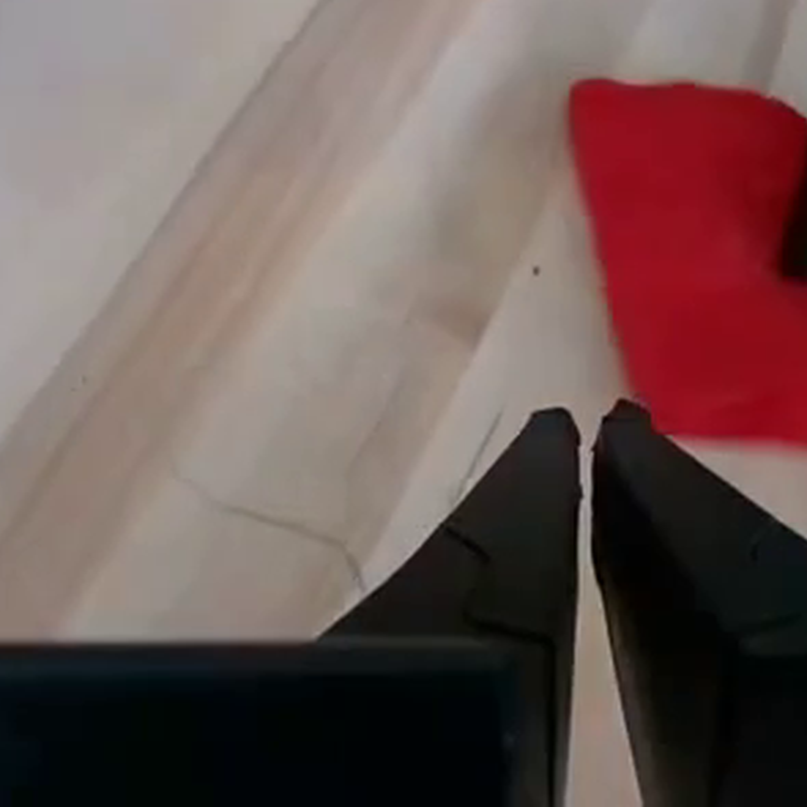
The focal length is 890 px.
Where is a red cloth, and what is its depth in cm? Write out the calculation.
Location: (767, 356)
Edge pixels: (706, 88), (787, 442)
Apparent size = sqrt((787 - 706)**2 + (442 - 88)**2) = 363 px
Real size ~ 10.9 cm
Depth = focal length * real size / apparent size = 890 * 10.9 / 363 = 26.7 cm
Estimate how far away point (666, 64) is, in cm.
26.9
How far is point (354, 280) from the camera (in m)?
0.204
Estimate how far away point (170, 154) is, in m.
0.195
